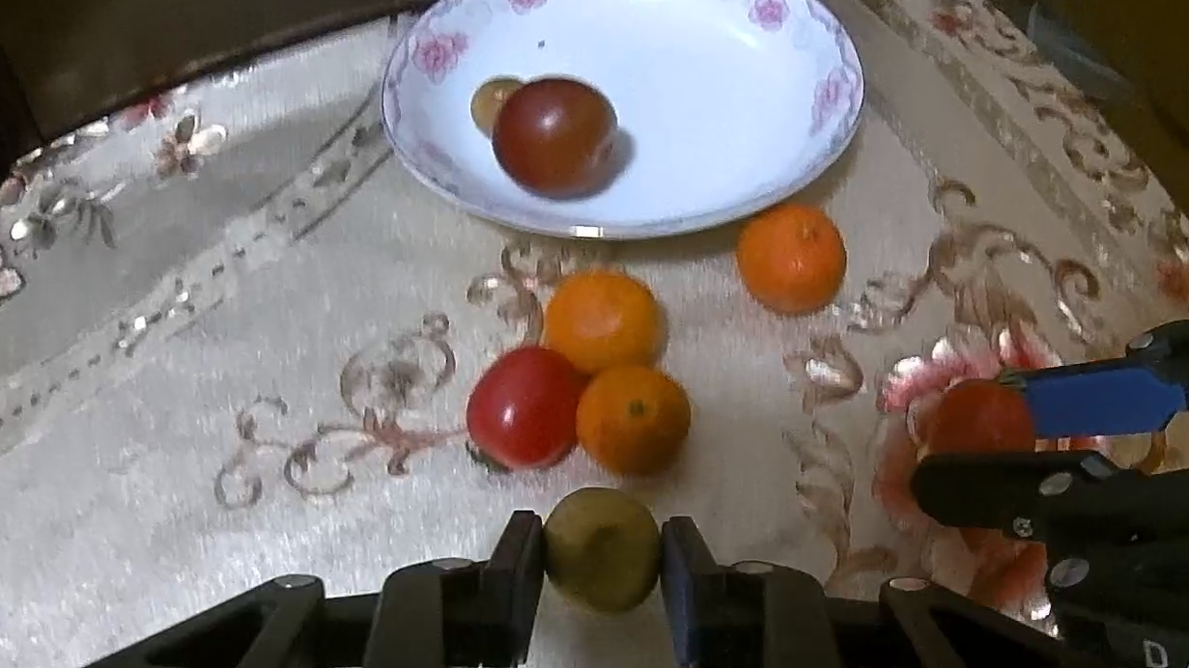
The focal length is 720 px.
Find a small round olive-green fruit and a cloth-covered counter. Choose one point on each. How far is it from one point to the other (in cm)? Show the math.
Small round olive-green fruit: at (601, 549), depth ≈ 13.8 cm
Cloth-covered counter: at (161, 467), depth ≈ 20.5 cm
Difference in the image plane ≈ 14.6 cm
Depth difference = 20.5 - 13.8 = 6.7 cm
Distance = √(difference in the image plane² + depth difference²) = √(14.6² + 6.7²) = 16.1 cm
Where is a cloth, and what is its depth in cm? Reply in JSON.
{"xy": [142, 312], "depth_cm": 23.8}
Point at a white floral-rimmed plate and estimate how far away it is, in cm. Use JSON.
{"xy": [693, 80], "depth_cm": 28.2}
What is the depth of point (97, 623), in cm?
17.5
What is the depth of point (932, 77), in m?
0.288
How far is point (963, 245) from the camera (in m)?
0.238
